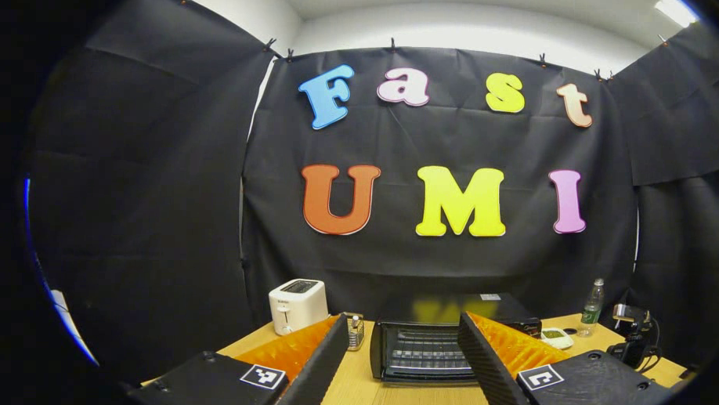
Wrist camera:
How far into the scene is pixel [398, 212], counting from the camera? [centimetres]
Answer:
approximately 86.6 cm
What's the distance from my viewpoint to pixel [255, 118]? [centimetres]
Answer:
approximately 100.6 cm
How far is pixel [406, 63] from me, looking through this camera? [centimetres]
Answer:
approximately 98.6 cm
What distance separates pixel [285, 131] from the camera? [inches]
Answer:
approximately 39.9 in
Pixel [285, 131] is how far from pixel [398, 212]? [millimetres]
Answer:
approximately 621 mm
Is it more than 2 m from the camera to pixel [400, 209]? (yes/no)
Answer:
no
